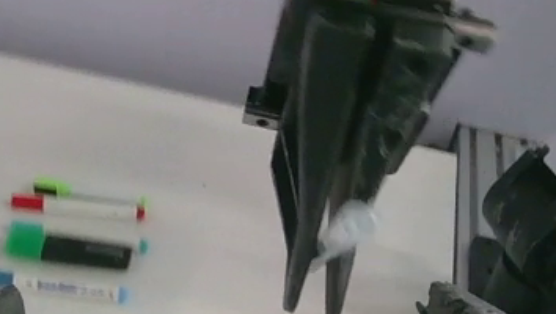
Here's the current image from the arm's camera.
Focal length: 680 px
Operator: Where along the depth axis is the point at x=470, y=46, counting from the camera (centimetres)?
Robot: 26.4 centimetres
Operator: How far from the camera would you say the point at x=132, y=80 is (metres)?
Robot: 0.879 metres
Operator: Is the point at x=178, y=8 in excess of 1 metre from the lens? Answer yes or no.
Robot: No
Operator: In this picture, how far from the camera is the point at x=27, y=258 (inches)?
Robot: 21.7 inches
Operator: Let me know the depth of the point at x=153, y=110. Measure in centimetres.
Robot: 77.1 centimetres
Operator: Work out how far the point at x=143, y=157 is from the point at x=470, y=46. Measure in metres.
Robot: 0.483 metres
